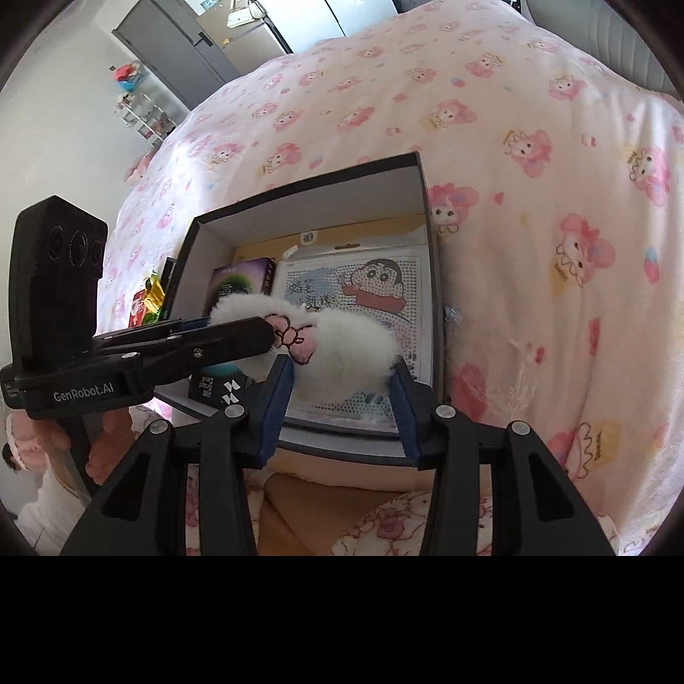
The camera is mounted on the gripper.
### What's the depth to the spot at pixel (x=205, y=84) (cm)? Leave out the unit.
178.9

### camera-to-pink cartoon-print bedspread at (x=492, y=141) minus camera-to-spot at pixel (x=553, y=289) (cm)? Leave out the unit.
8.3

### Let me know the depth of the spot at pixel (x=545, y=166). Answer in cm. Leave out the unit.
21.8

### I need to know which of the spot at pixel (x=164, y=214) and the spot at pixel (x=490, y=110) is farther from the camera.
spot at pixel (x=164, y=214)

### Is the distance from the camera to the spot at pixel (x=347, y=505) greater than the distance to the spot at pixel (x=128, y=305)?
no

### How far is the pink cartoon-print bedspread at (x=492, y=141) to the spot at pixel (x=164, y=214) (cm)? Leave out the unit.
75.7

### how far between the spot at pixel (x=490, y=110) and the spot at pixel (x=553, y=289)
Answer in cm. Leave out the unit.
29.2

